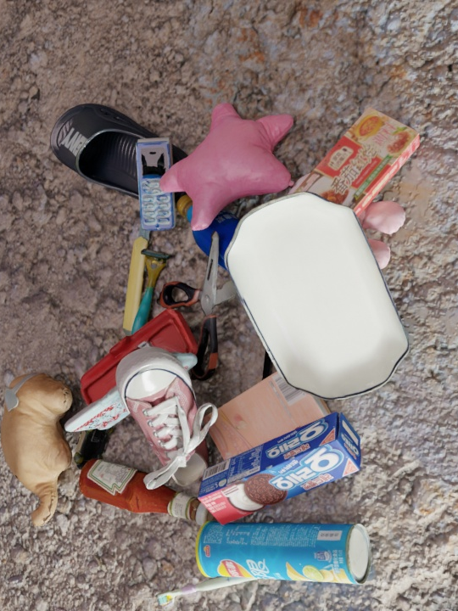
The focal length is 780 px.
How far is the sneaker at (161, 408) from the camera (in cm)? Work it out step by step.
Edges: (147, 344), (189, 485)
True size across the view ~ 18.3 cm
Apparent size = sqrt((189 - 147)**2 + (485 - 344)**2) = 147 px
Depth = focal length * true size / apparent size = 780 * 18.3 / 147 = 97.1 cm
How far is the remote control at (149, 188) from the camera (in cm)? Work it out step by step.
Edges: (152, 137), (158, 230)
True size across the view ~ 12.8 cm
Apparent size = sqrt((158 - 152)**2 + (230 - 137)**2) = 93 px
Depth = focal length * true size / apparent size = 780 * 12.8 / 93 = 107.4 cm
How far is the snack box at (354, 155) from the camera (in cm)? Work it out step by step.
Edges: (289, 192), (419, 134)
True size across the view ~ 16.7 cm
Apparent size = sqrt((419 - 289)**2 + (192 - 134)**2) = 142 px
Depth = focal length * true size / apparent size = 780 * 16.7 / 142 = 91.7 cm
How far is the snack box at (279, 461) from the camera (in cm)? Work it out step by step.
Edges: (202, 503), (359, 436)
True size across the view ~ 21.0 cm
Apparent size = sqrt((359 - 202)**2 + (503 - 436)**2) = 171 px
Depth = focal length * true size / apparent size = 780 * 21.0 / 171 = 95.8 cm
